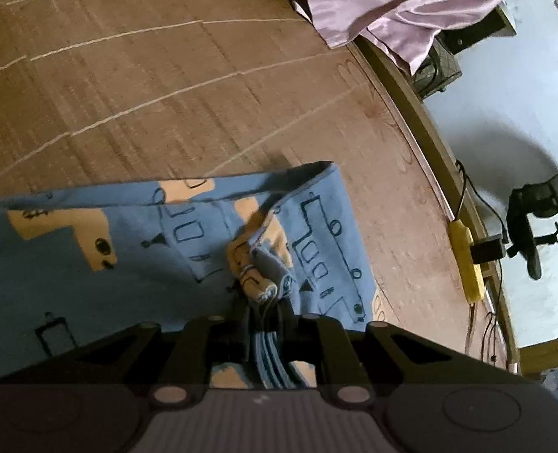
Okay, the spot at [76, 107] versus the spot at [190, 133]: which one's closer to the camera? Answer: the spot at [76, 107]
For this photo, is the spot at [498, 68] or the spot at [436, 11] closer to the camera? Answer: the spot at [436, 11]
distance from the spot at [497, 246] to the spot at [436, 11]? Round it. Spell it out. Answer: forty-eight centimetres
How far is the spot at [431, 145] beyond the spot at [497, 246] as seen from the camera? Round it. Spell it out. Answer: seven centimetres
